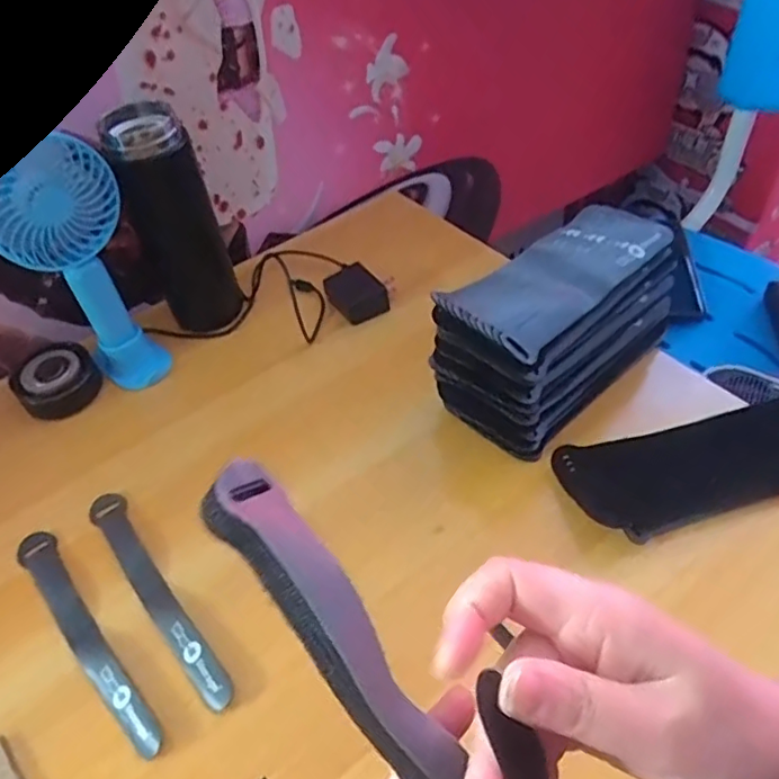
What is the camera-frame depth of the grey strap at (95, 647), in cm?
43.2
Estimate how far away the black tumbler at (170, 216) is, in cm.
59.9
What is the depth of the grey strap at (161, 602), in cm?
44.7
